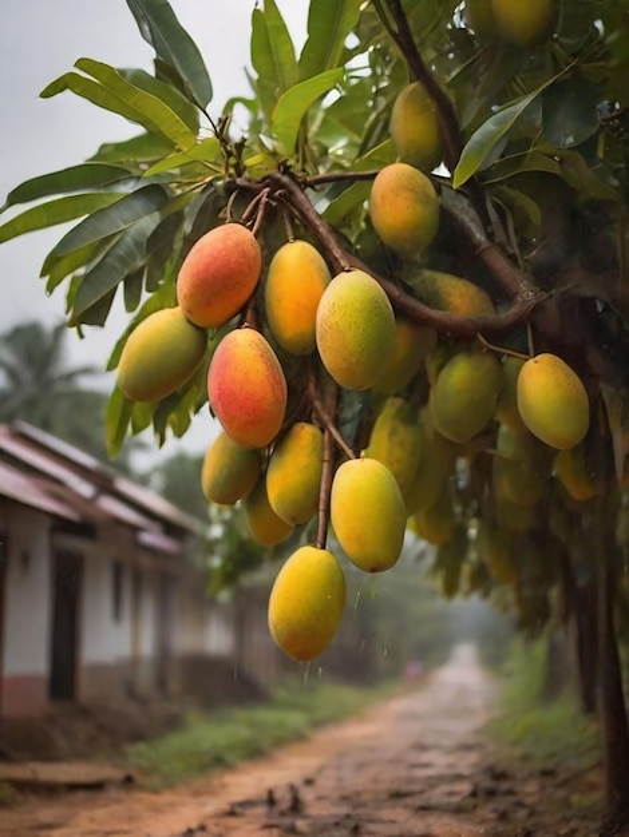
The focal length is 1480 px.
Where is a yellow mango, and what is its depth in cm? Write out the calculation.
Position in the image: (355, 329)
Endpoints: (353, 270), (355, 388)
Apparent size = √((355 − 353)² + (388 − 270)²) = 118 px
Actual size ≈ 10.9 cm
Depth = focal length × actual size / apparent size = 1480 × 10.9 / 118 = 136.7 cm
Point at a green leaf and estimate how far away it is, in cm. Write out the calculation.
Position in the image: (141, 103)
Endpoints: (82, 58), (194, 142)
Apparent size = √((194 − 82)² + (142 − 58)²) = 140 px
Actual size ≈ 14.0 cm
Depth = focal length × actual size / apparent size = 1480 × 14.0 / 140 = 148.0 cm
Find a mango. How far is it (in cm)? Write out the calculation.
Position in the image: (248, 388)
Endpoints: (237, 329), (257, 447)
Apparent size = √((257 − 237)² + (447 − 329)²) = 120 px
Actual size ≈ 11.1 cm
Depth = focal length × actual size / apparent size = 1480 × 11.1 / 120 = 136.9 cm
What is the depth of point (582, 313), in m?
1.503
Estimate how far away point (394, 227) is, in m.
1.515
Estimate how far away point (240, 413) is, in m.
1.378
